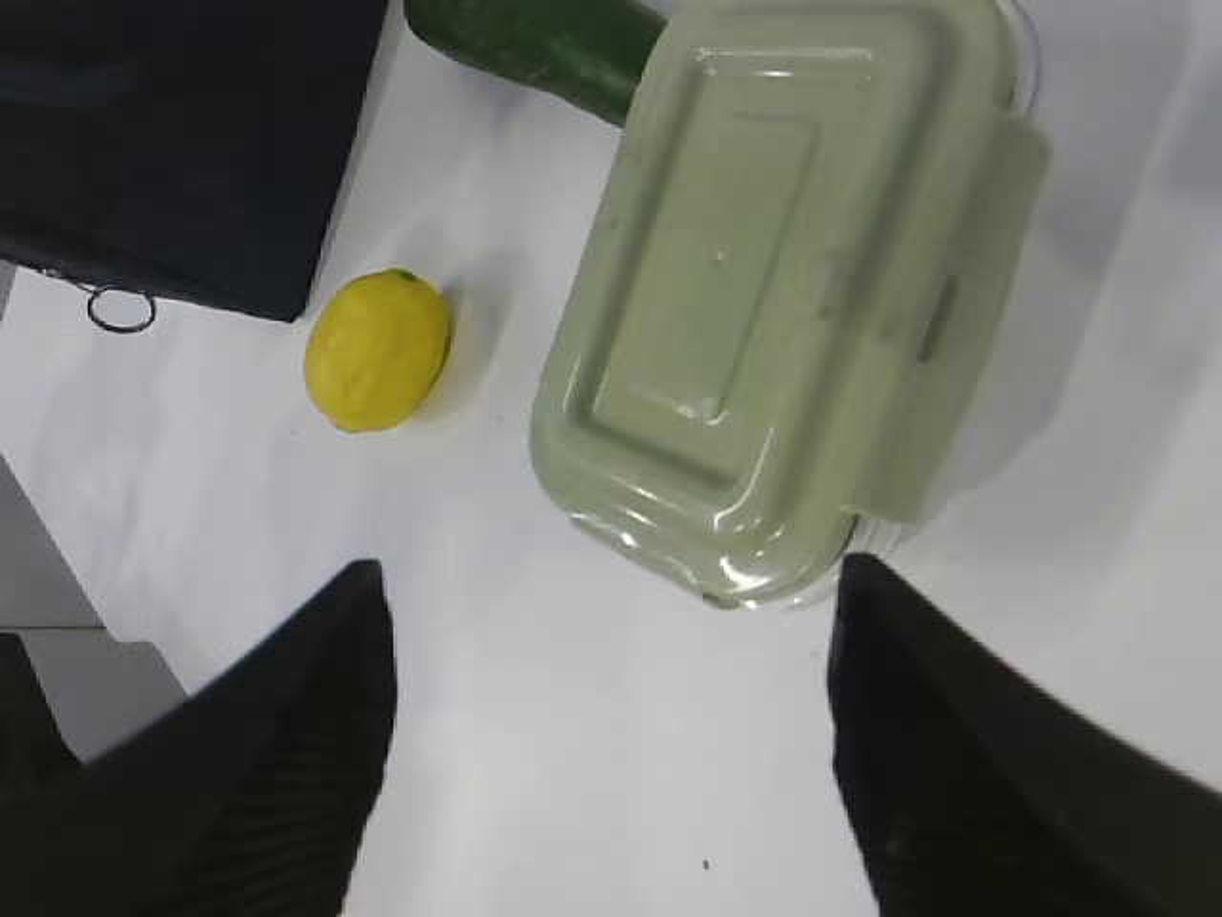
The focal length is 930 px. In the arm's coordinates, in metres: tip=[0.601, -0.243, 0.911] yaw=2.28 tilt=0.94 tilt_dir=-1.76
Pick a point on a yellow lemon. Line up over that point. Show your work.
Yellow lemon: pixel (379, 344)
Where the gripper would land: (986, 640)
Error right in the picture ≈ -0.205 m
Error up in the picture ≈ 0.116 m
Picture right, in the arm's axes = (cos(yaw), sin(yaw)) = (cos(2.28), sin(2.28)) = (-0.651, 0.759)
Picture up, in the arm's axes = (-sin(yaw), cos(yaw)) = (-0.759, -0.651)
Move = error right × picture right + error up × picture up = -0.205 × (-0.651, 0.759) + 0.116 × (-0.759, -0.651) = (0.045, -0.231) m
Goal = tip + move = (0.601, -0.243) + (0.045, -0.231) = (0.646, -0.474) m
Length of the move = √(0.045² + (-0.231)²) = 0.235 m
Lined up before moving (within 0.02 m)? 0.235 ≥ 0.02, so no
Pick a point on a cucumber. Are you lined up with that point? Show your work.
Cucumber: pixel (583, 52)
Where the gripper would land: (986, 640)
Error right in the picture ≈ -0.094 m
Error up in the picture ≈ 0.188 m
Picture right, in the arm's axes = (cos(yaw), sin(yaw)) = (cos(2.28), sin(2.28)) = (-0.651, 0.759)
Picture up, in the arm's axes = (-sin(yaw), cos(yaw)) = (-0.759, -0.651)
Move = error right × picture right + error up × picture up = -0.094 × (-0.651, 0.759) + 0.188 × (-0.759, -0.651) = (-0.081, -0.194) m
Goal = tip + move = (0.601, -0.243) + (-0.081, -0.194) = (0.520, -0.437) m
Length of the move = √((-0.081)² + (-0.194)²) = 0.210 m
Lined up (within 0.02 m)? 0.210 ≥ 0.02, so no
